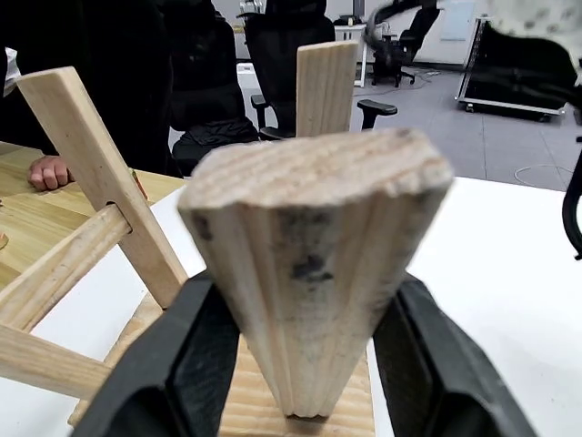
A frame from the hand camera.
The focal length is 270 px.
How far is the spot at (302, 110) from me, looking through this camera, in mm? 119 mm.
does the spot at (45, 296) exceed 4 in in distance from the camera Yep.
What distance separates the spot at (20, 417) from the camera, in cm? 24.3 cm.
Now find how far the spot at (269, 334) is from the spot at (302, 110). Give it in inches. 3.6 in.
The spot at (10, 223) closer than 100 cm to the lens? Yep.
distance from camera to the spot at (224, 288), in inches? 2.6 in.
